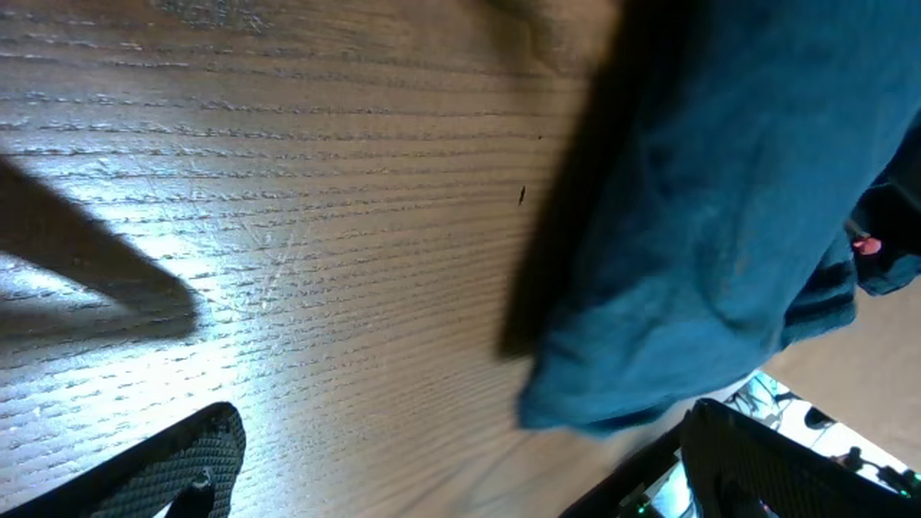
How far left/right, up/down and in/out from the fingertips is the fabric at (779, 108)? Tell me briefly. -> 8.6 cm to the right, 5.4 cm up and 5.9 cm forward in the hand's frame.
